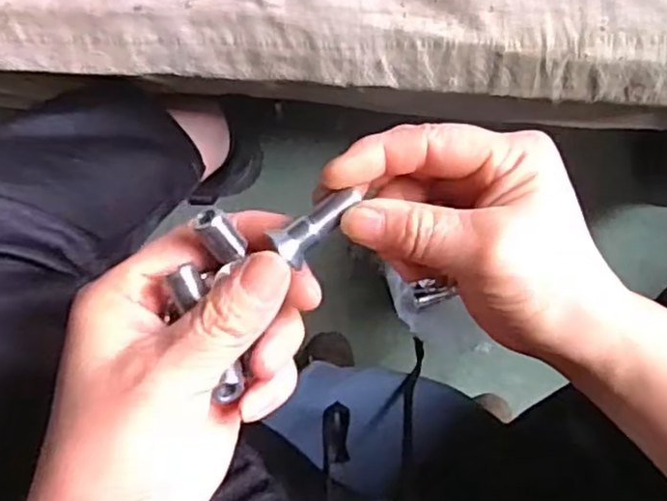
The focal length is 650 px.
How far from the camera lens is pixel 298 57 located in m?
0.381

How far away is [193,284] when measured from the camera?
241 millimetres

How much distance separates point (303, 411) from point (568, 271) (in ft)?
1.089

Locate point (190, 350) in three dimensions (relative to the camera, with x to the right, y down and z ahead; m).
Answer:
(-0.043, 0.030, 0.226)

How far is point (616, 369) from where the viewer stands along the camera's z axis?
0.230 metres

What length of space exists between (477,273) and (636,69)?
226mm

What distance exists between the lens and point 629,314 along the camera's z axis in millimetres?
232

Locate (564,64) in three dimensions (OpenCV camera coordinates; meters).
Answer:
(0.138, -0.111, 0.362)

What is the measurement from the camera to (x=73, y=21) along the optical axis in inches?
15.27

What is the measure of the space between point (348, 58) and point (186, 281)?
0.627 feet

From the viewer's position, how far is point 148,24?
0.380 meters

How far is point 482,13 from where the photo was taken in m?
0.356

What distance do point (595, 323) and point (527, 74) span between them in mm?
199

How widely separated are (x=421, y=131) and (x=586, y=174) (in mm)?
493

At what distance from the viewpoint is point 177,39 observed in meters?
0.385

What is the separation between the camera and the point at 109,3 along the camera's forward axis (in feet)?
1.247

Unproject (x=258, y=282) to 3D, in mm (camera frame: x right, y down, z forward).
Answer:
(-23, 9, 226)
